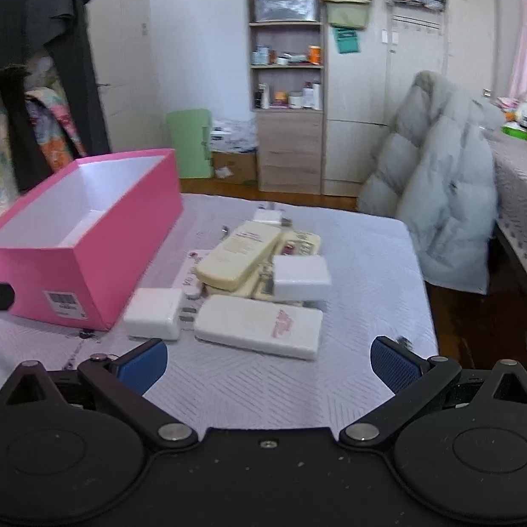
<question>To wedge a folded napkin into the gap between the white power bank and the white charger, which side of the white charger should it go against, from the camera's view: right or left?</question>
<answer>Right</answer>
<question>Suppose a light puff of air blows the white charger slightly toward the camera's right. Do the white charger and the white power bank end up further apart or closer together?</question>
<answer>Closer together</answer>
